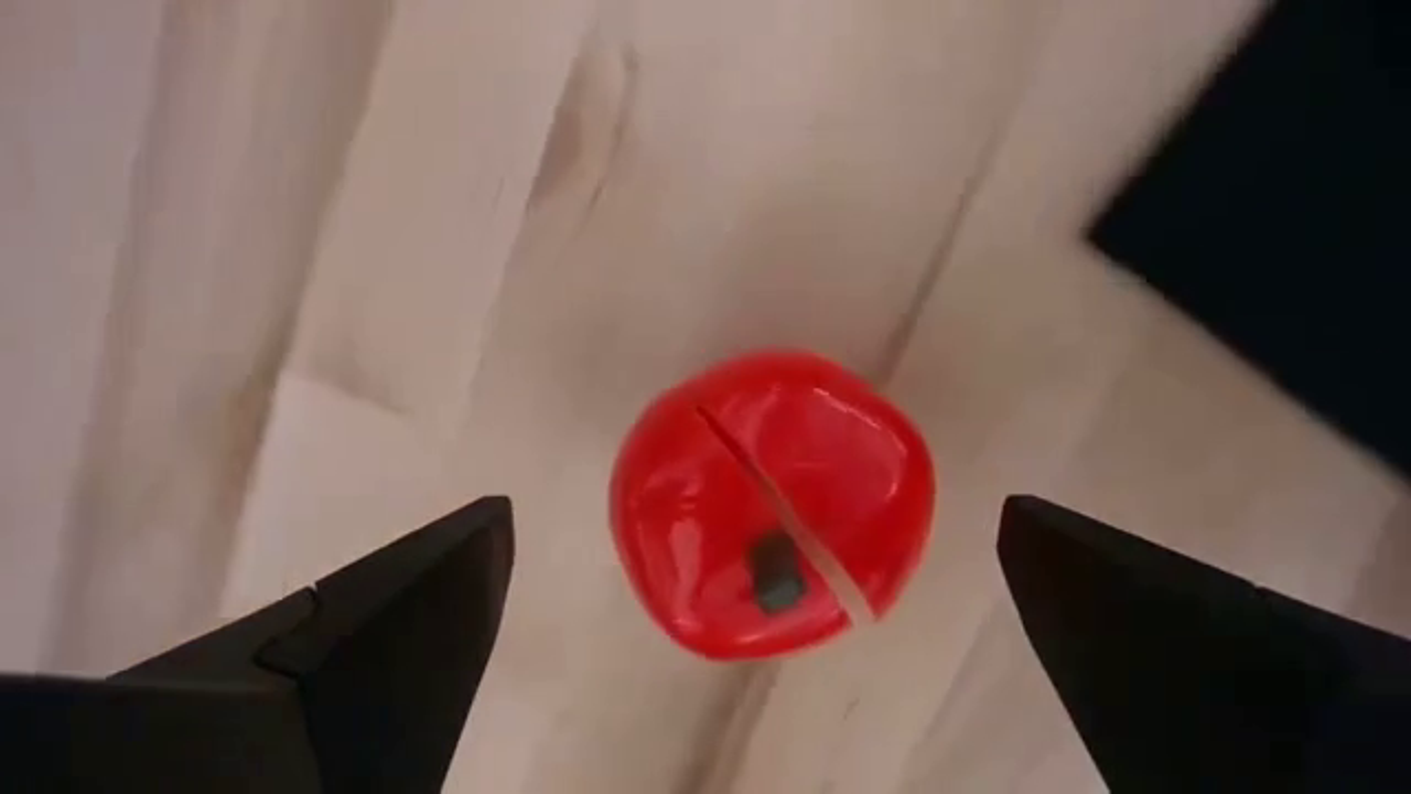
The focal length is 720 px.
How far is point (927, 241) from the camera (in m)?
0.162
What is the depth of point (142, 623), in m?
0.203
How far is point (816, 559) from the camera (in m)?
0.124
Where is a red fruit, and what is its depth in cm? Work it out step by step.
Pixel: (772, 473)
Edges: (624, 565), (919, 438)
Span in the image = √((919 − 624)² + (565 − 438)²) = 321 px
True span ≈ 5.8 cm
Distance = focal length × true span ÷ span in the image = 720 × 5.8 ÷ 321 = 13.0 cm
